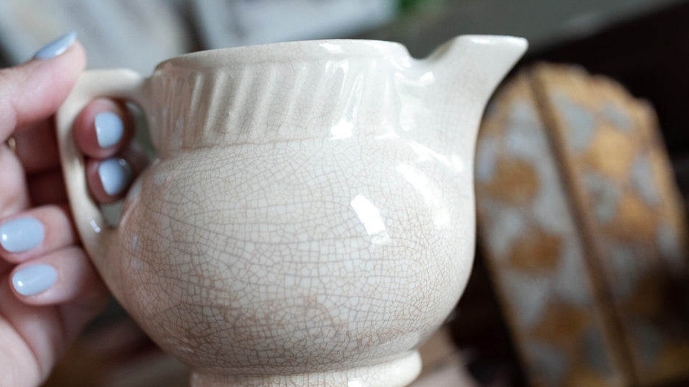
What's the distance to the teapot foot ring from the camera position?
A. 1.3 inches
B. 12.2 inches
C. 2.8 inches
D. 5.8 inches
B
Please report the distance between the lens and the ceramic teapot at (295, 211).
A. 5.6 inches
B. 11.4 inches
B
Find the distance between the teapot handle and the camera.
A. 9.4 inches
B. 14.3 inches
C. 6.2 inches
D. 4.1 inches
B
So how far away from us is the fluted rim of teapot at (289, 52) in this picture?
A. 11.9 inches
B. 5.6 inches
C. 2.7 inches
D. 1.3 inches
A
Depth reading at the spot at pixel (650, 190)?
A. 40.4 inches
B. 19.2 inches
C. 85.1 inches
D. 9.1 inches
B
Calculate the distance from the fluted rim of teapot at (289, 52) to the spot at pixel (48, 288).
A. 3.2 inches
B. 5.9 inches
B
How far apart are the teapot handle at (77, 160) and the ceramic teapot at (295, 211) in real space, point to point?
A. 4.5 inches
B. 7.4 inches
A
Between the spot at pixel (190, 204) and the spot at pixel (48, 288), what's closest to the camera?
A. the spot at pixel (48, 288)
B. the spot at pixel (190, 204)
B
